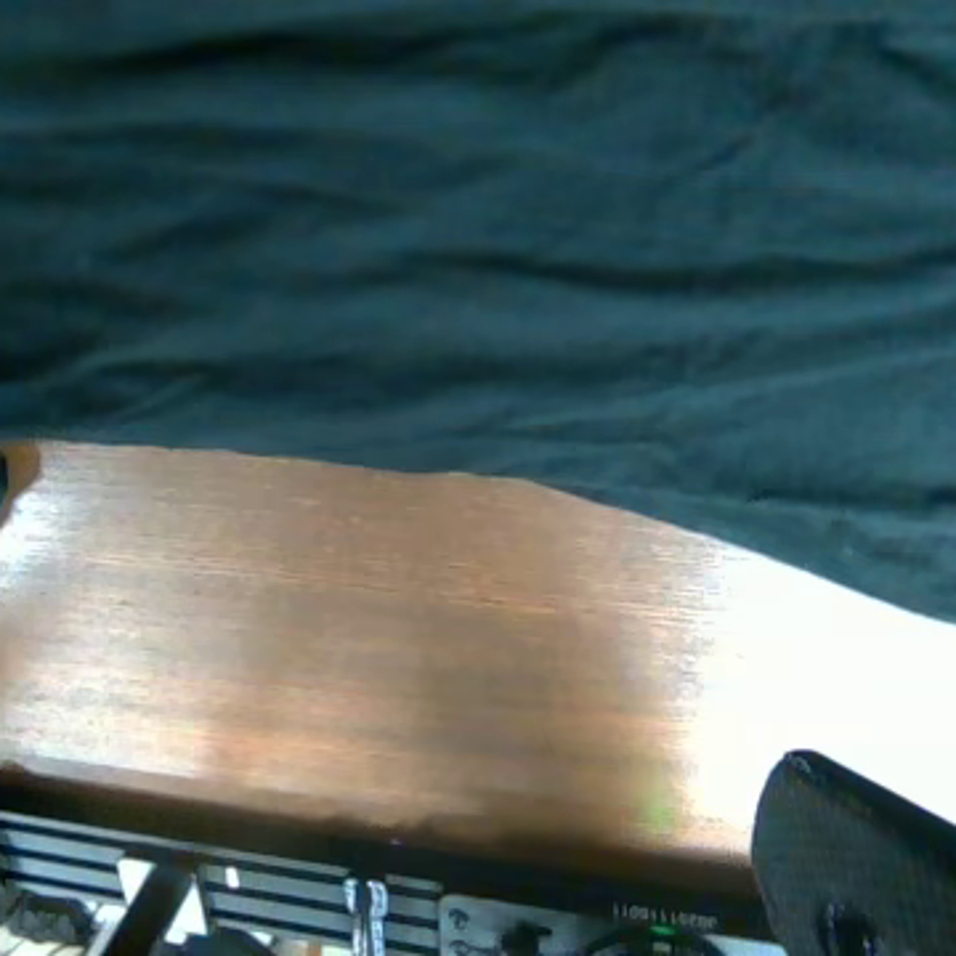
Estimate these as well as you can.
tool tip to the dark cloth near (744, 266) along axis (cm):
22.0
the dark cloth left/right of gripper:
right
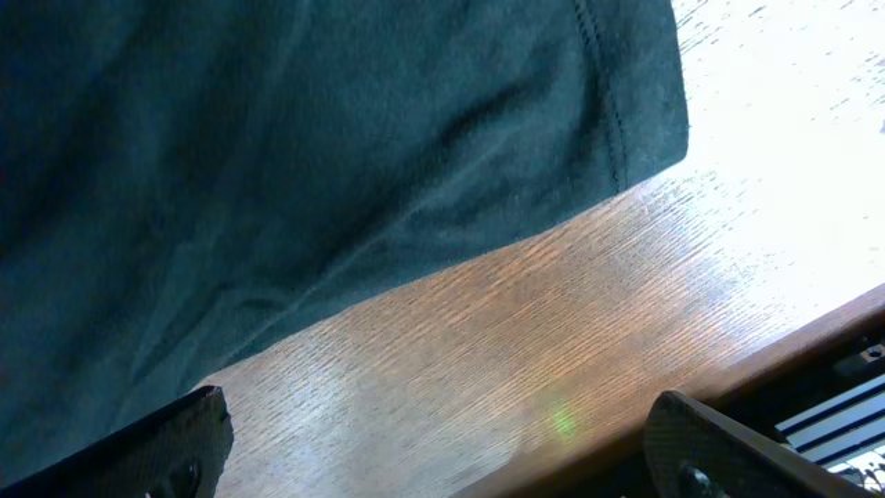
tool tip to the dark cloth near (271, 152) along axis (cm):
7.0
the dark cloth near (271, 152) left/right of gripper:
left
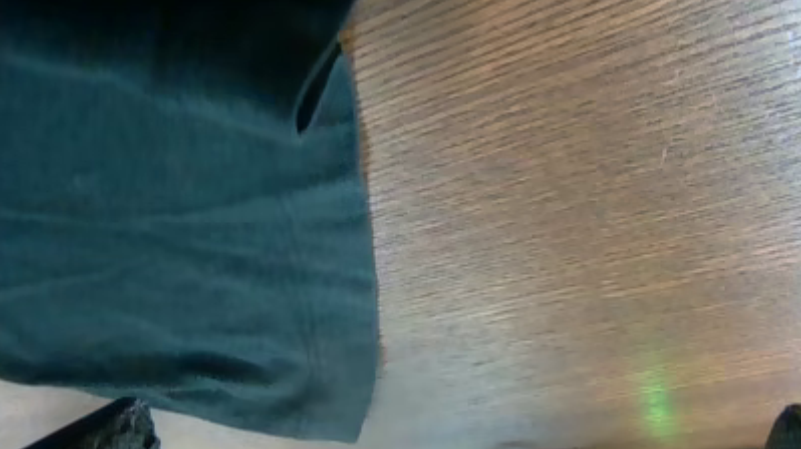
tool tip to the dark cloth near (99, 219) along axis (cm):
9.5
the dark cloth left/right of gripper:
left
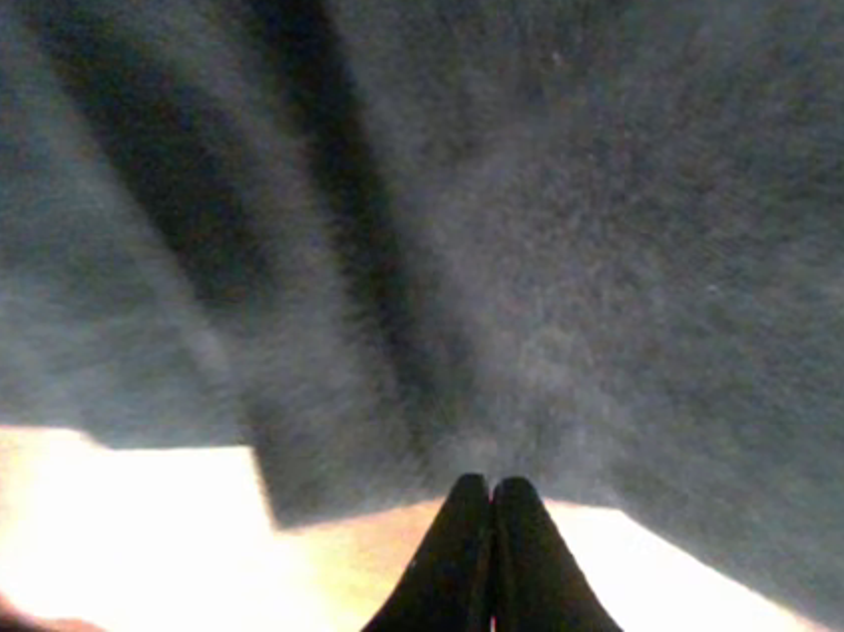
tool tip to the dark cloth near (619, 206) along axis (cm):
2.8
the dark cloth left/right of gripper:
right
